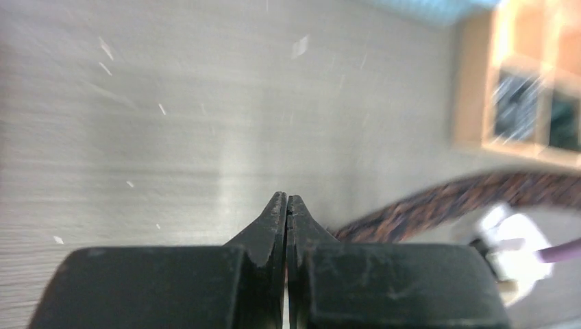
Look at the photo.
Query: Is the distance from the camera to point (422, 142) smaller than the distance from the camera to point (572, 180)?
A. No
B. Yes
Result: B.
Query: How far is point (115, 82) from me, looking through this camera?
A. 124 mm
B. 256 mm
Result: B.
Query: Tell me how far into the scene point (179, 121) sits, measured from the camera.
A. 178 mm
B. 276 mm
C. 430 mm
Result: B.
